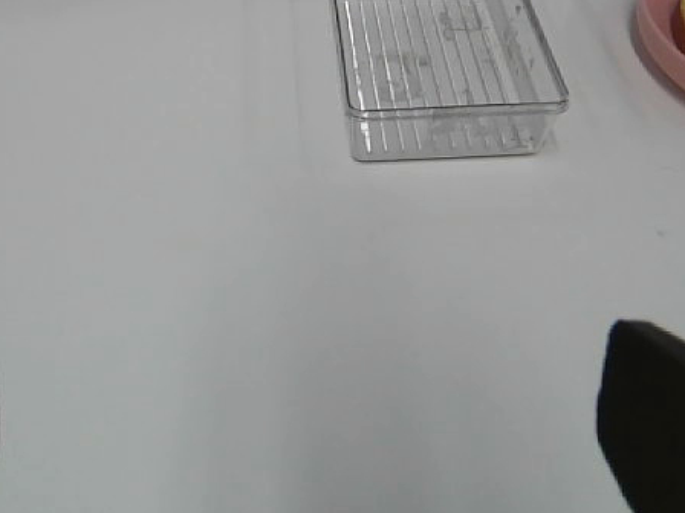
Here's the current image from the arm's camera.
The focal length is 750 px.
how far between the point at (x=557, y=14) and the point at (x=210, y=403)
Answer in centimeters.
39.9 cm.
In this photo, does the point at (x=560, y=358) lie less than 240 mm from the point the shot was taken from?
No.
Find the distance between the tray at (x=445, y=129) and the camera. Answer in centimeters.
46.4 cm.
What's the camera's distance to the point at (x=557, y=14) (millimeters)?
578 mm.
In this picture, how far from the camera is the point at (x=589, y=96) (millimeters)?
525 mm.
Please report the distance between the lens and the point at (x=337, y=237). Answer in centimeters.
44.4 cm.
